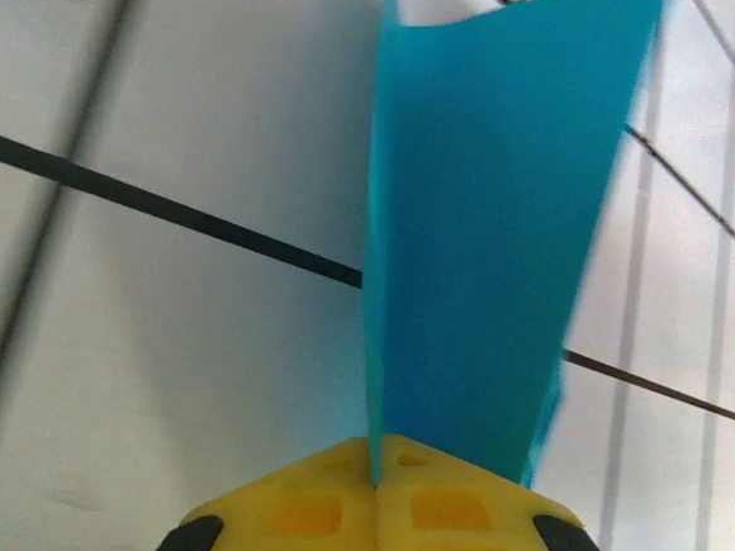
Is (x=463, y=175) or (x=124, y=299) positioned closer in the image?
(x=124, y=299)

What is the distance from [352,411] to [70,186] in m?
0.074

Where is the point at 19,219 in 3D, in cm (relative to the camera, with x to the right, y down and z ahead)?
(-5.5, -0.9, 7.8)

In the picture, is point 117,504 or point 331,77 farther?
point 331,77

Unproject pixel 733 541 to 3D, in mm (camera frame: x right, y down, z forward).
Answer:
(203, 147, 275)

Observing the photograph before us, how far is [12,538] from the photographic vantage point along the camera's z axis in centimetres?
7.6

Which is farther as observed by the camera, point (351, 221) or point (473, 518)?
point (351, 221)

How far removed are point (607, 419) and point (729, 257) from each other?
0.157m

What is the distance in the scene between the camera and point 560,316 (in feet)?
0.332

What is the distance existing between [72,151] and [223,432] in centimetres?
5.8

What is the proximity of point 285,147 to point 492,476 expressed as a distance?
0.076m

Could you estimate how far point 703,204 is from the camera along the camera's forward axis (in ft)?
0.856

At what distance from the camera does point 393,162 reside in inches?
4.79

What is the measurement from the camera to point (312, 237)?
0.112 meters

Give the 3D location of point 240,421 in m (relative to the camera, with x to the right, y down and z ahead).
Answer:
(-0.026, 0.029, 0.100)

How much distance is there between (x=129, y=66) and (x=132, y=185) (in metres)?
0.021

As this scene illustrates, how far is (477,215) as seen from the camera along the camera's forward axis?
11.0cm

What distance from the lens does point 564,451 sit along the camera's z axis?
172 millimetres

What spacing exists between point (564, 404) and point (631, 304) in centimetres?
6.2

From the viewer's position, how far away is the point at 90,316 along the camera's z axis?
0.084m

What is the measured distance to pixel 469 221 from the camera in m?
0.111
